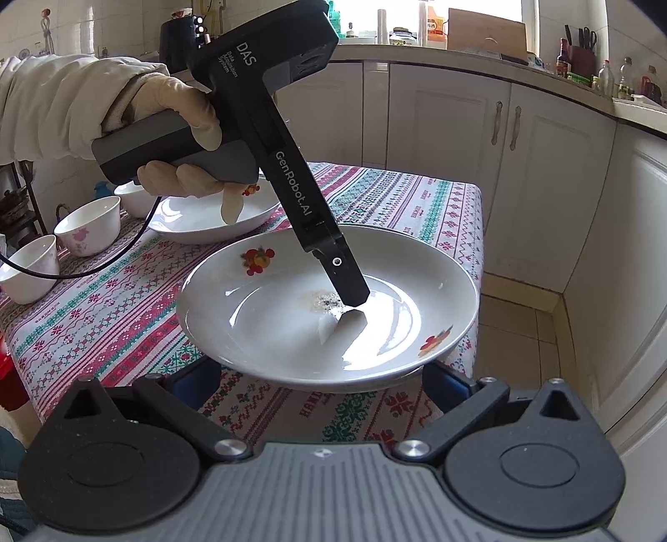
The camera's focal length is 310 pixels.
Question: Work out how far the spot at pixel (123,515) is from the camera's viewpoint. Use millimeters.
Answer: 32 mm from the camera.

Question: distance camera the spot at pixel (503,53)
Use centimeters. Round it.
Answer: Its depth is about 83 cm.

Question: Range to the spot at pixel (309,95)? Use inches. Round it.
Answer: The camera is 37 in from the spot at pixel (309,95).

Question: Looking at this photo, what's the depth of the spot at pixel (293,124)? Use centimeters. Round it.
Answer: About 104 cm.

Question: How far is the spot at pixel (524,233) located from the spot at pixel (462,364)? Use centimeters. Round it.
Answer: 94 cm

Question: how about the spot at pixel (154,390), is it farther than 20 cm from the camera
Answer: no

